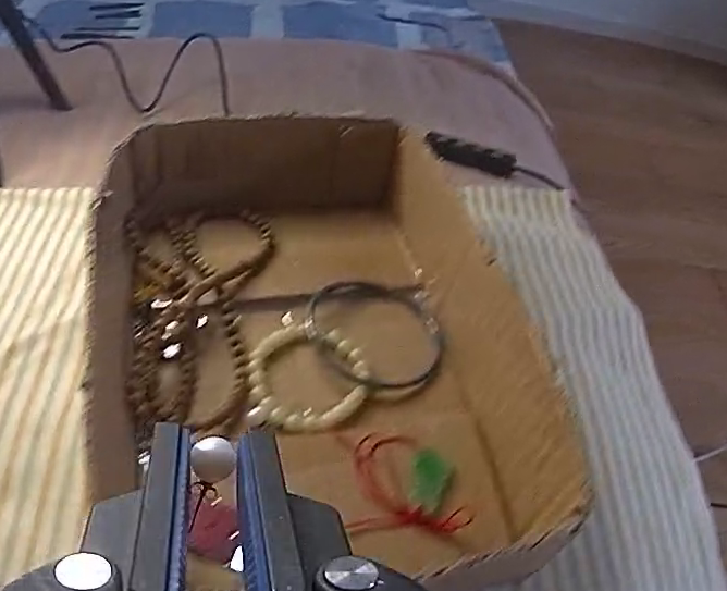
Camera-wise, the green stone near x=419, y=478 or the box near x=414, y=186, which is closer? I'd say the green stone.
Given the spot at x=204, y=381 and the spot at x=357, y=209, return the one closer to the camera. The spot at x=204, y=381, by the look of it.
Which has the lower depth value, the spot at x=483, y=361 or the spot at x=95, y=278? The spot at x=95, y=278.
